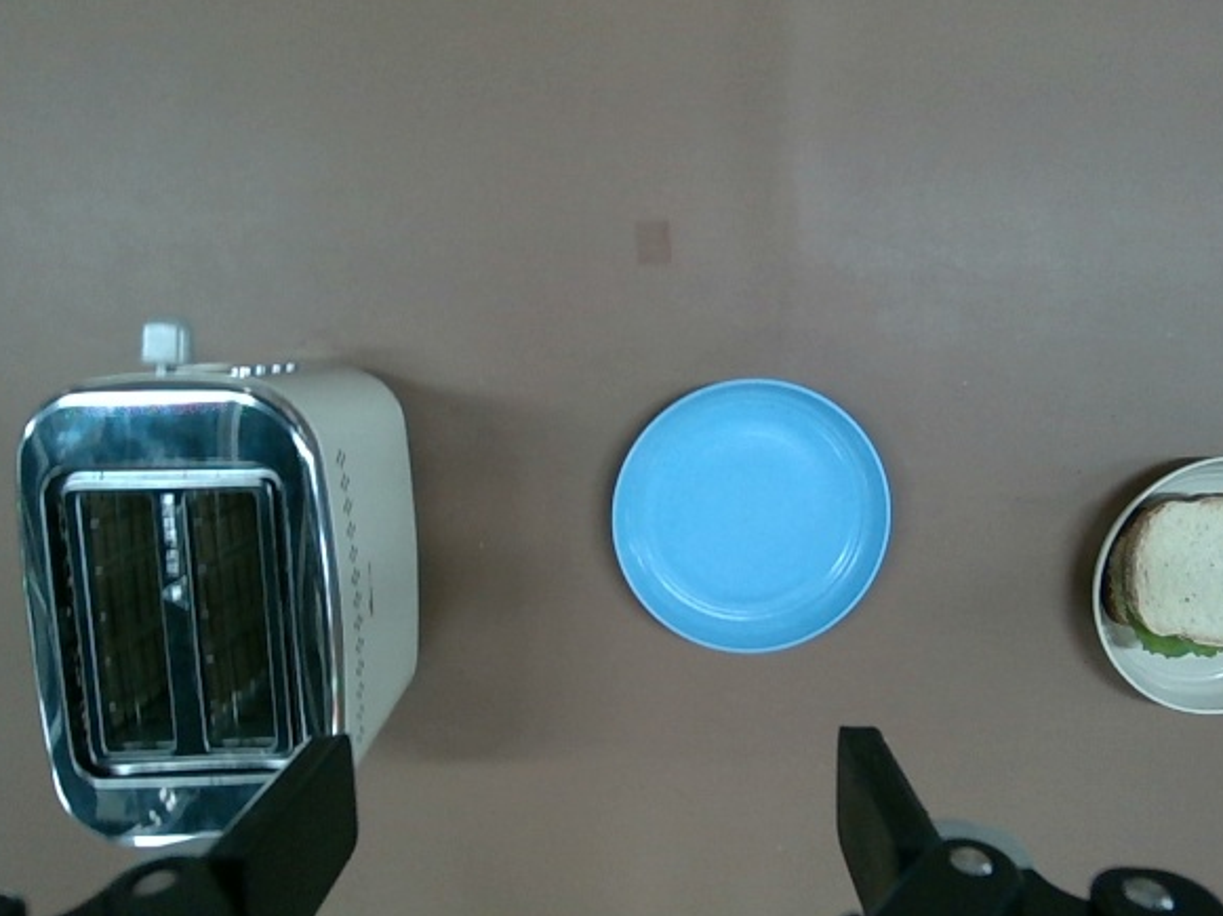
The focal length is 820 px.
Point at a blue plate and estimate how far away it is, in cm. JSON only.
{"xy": [752, 495], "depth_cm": 59.2}
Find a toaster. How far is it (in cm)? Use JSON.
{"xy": [217, 527], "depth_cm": 42.1}
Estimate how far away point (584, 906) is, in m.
0.638
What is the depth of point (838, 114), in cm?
56.7
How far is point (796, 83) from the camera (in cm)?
56.3
